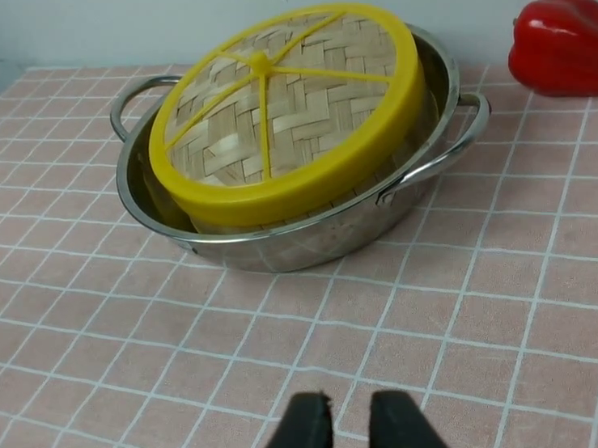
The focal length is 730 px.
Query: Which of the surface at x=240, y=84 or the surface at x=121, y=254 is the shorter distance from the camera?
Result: the surface at x=240, y=84
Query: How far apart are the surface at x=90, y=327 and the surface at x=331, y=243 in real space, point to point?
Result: 8.6 inches
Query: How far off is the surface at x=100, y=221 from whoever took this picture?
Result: 27.4 inches
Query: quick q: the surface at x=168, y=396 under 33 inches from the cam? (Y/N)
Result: Y
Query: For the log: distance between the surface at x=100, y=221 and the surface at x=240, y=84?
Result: 8.8 inches
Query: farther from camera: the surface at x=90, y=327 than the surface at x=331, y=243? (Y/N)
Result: Y
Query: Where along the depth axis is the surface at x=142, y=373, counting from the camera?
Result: 21.2 inches
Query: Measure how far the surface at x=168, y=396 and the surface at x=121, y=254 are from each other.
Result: 7.0 inches
